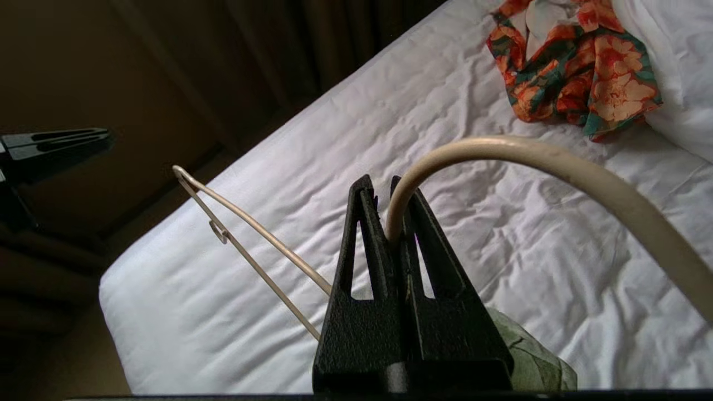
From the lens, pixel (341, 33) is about 1504 millimetres away.
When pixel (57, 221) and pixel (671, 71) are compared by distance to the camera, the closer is pixel (671, 71).
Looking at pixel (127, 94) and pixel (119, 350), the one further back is pixel (127, 94).
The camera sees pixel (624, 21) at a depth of 679 millimetres.
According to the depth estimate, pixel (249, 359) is 611 millimetres from the camera.
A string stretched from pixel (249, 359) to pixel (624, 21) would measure 937 millimetres.
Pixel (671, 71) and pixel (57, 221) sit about 1844 millimetres from each other.
